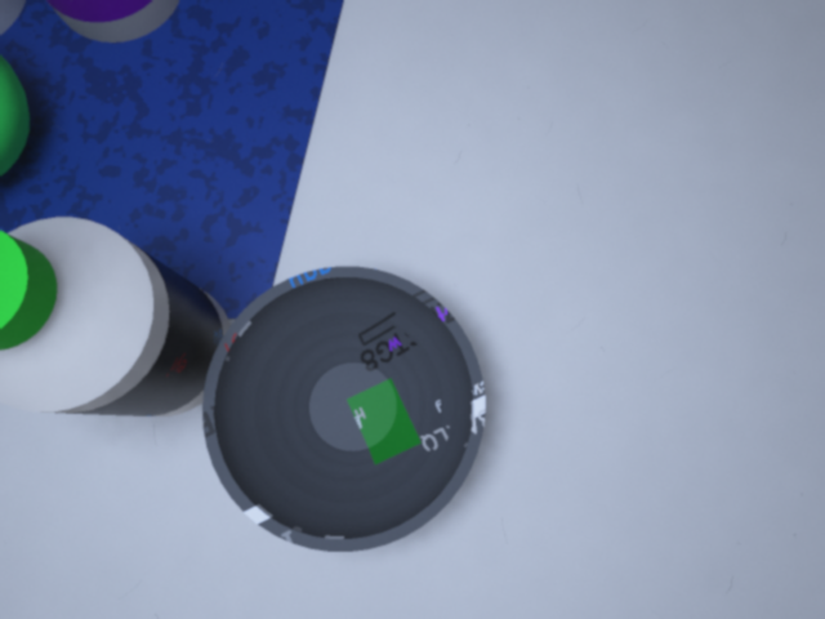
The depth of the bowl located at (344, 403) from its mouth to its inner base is 38 mm.
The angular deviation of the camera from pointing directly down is 11 degrees.
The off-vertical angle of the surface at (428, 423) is 45 degrees.
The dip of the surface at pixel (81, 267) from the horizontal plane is 56 degrees.
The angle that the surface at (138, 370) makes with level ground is 90 degrees.
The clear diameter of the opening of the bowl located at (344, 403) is 97 mm.
